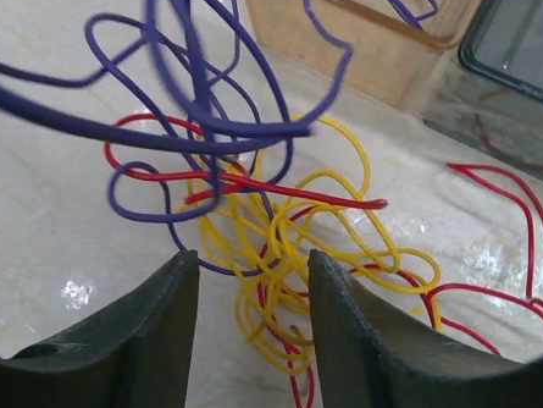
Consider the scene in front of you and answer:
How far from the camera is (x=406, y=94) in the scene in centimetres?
18.4

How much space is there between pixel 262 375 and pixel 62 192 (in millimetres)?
117

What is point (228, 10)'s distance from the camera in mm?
217

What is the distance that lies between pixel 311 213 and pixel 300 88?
0.055 m

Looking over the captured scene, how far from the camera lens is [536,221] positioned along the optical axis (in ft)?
0.636

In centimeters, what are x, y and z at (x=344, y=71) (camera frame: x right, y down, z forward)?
(2.8, -5.2, 18.8)

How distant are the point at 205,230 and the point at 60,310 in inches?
2.82

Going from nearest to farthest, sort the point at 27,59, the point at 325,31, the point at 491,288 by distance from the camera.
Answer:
the point at 325,31
the point at 491,288
the point at 27,59

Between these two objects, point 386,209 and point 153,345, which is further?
point 386,209

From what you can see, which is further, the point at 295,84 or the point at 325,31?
the point at 295,84

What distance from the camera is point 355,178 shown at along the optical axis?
0.201 metres

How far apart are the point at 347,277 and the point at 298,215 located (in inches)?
3.25

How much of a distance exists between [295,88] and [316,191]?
4.6 centimetres

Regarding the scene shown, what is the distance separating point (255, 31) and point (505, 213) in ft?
0.415

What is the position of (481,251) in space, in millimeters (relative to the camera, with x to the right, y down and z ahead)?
(84, 19, 193)

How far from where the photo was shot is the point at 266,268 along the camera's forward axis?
0.191 m

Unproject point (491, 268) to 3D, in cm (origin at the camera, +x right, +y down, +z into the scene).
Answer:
(8.7, 2.5, 19.2)

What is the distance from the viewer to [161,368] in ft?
0.306

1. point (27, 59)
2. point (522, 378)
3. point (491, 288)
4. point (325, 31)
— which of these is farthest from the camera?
point (27, 59)

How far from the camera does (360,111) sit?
206 mm

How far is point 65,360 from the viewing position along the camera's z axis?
63 millimetres

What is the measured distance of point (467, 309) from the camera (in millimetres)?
190

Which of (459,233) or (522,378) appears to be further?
(459,233)
